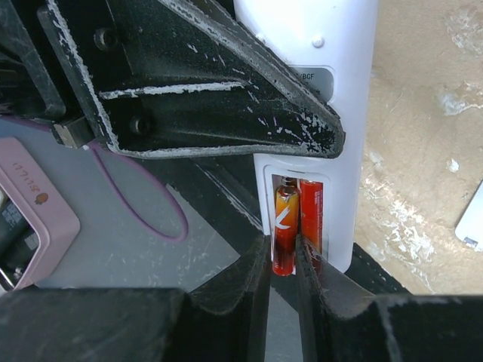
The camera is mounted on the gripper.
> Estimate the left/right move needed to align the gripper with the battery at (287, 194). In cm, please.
0.3 to the right
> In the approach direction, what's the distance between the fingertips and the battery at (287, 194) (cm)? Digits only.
0.6
